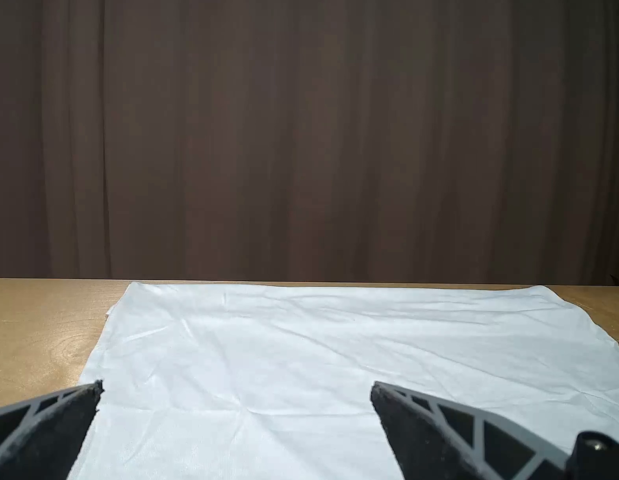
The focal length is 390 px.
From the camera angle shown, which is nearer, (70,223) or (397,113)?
(70,223)

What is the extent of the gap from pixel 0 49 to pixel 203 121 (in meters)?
0.537

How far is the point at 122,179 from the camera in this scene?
2.931ft

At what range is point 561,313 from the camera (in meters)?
0.393

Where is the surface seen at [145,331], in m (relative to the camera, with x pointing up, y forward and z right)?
(-0.078, 0.310, -0.140)

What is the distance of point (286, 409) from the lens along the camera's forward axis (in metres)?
0.223

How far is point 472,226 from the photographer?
1096 mm

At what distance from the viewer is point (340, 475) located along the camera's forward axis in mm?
174

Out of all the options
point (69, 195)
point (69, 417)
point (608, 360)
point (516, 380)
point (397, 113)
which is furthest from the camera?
point (397, 113)

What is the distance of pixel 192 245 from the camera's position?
3.145 ft

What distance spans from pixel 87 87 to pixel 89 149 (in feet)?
0.485

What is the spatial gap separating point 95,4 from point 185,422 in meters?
0.997

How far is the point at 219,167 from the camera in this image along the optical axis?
935mm

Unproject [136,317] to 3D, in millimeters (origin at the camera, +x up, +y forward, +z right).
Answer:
(-72, 338, -162)

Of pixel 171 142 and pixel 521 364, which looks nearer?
pixel 521 364

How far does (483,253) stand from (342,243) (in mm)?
411

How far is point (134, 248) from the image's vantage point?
3.044 feet

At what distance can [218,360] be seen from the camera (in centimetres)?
27.2

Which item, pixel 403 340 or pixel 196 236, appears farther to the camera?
pixel 196 236

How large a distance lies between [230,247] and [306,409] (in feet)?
2.570

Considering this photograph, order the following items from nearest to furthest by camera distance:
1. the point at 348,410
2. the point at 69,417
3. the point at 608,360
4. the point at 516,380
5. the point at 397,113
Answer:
the point at 69,417
the point at 348,410
the point at 516,380
the point at 608,360
the point at 397,113

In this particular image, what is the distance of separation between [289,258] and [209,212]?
23.9 cm

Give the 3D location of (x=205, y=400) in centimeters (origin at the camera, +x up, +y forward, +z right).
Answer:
(-10.0, 22.4, -6.3)
